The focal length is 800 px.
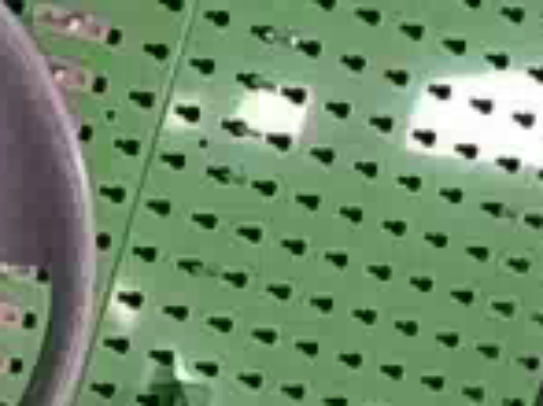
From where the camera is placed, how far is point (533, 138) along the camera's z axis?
929mm

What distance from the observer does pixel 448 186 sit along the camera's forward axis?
0.905m

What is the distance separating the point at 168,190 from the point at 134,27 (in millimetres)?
166

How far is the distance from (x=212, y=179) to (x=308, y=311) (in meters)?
0.177

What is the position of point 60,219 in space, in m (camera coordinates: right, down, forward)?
(-0.078, 0.006, 0.287)

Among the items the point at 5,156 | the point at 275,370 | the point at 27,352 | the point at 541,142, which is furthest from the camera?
the point at 541,142

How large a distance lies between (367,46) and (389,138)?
99 mm

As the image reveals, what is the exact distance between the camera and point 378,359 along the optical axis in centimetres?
90.3

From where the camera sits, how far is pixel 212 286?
837 mm

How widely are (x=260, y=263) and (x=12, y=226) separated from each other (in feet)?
1.859

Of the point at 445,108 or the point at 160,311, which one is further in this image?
the point at 445,108

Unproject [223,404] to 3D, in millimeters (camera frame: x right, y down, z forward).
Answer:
(-53, 214, 854)

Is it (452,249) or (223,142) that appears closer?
(223,142)

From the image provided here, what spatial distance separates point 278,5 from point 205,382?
397 millimetres

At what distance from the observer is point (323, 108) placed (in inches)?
33.55

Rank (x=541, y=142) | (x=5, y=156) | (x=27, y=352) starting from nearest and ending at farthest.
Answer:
1. (x=5, y=156)
2. (x=27, y=352)
3. (x=541, y=142)

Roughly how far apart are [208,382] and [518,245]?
1.206ft

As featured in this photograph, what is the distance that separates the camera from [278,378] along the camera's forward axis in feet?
2.853

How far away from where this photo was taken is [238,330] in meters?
0.850

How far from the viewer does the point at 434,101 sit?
889mm

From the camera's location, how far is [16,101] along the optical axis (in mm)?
276

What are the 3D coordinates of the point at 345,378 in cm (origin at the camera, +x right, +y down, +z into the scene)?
(7.4, 18.9, 89.3)
